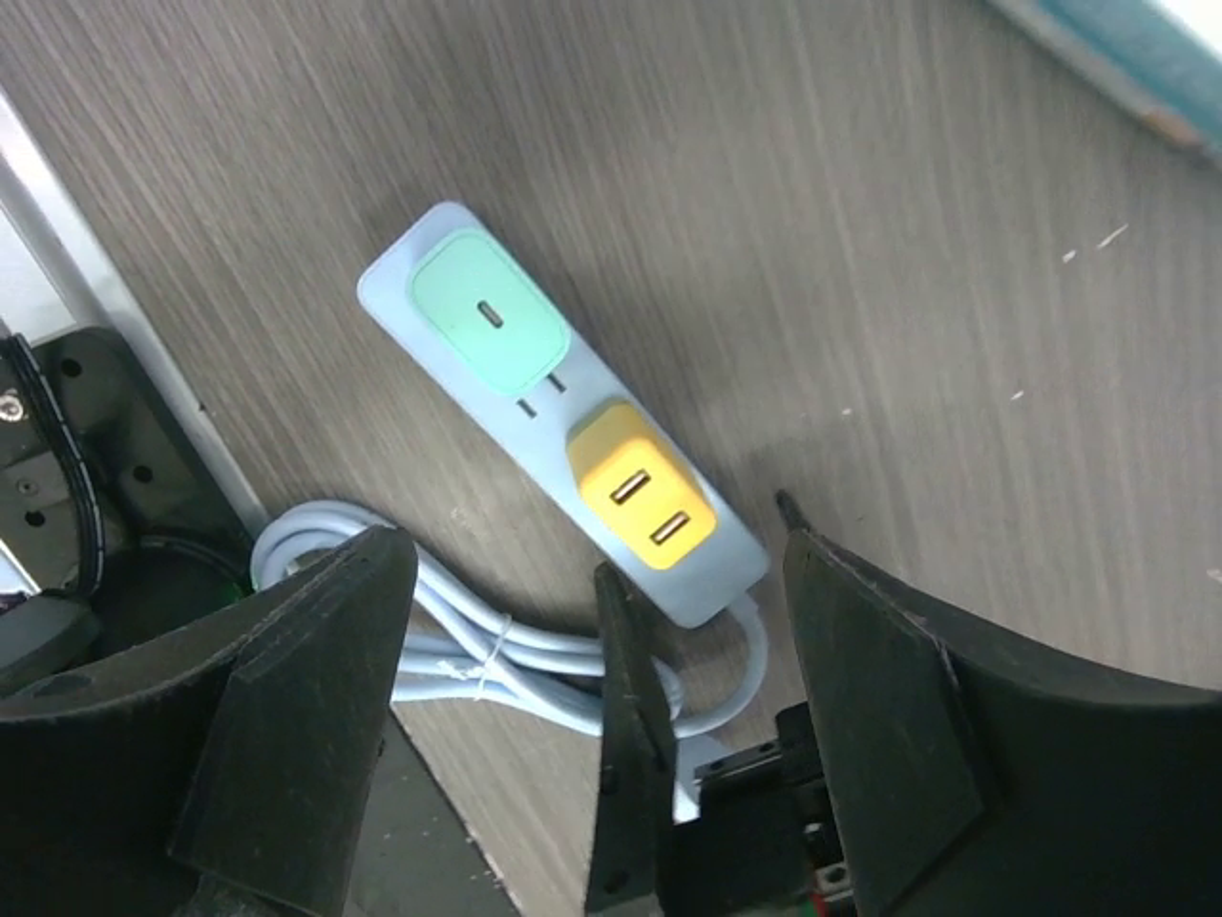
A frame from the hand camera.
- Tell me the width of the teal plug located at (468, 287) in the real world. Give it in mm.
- 26 millimeters
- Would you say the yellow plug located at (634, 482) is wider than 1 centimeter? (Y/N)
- Y
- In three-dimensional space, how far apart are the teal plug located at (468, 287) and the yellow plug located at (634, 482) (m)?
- 0.069 meters
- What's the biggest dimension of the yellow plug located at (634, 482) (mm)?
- 51 millimeters
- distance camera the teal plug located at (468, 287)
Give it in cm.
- 18.8 centimeters
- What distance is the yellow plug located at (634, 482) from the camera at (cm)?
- 21.1 centimeters
